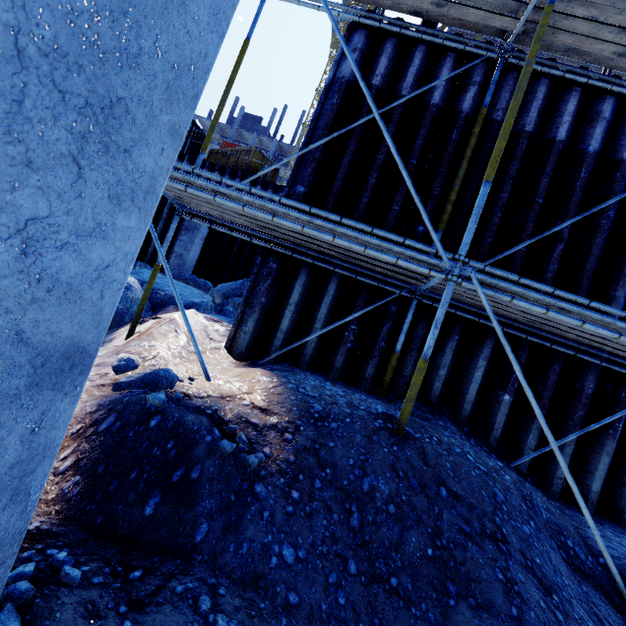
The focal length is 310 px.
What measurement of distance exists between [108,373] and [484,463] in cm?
402

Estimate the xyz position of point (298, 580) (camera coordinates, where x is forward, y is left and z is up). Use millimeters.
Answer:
(1857, 84, -1583)

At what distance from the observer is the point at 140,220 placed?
1109mm

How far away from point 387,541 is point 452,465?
45.7 inches

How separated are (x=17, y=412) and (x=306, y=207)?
297 cm

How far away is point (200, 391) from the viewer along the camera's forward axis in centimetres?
289

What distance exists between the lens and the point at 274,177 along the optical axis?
52.4 feet

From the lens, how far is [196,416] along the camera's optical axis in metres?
2.34

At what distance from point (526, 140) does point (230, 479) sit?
20.0 feet

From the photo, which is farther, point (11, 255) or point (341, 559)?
point (341, 559)

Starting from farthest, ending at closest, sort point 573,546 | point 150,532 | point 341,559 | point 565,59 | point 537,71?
point 565,59 > point 537,71 > point 573,546 > point 341,559 > point 150,532

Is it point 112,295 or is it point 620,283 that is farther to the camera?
point 620,283

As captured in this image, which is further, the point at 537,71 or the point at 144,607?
the point at 537,71

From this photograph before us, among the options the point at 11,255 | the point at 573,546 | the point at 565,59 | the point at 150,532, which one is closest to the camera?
the point at 11,255

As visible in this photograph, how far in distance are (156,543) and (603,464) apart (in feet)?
18.9

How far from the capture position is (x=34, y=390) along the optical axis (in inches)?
36.9

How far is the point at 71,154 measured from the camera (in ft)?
2.62

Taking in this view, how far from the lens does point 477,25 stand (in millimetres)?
4763

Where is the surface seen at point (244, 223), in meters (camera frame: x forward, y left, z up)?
(4.81, 1.04, 1.35)

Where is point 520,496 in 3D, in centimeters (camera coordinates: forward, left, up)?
(321, -212, -188)

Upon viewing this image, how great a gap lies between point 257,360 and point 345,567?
3328mm

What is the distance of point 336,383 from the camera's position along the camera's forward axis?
14.8 feet

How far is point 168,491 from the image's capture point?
200 cm
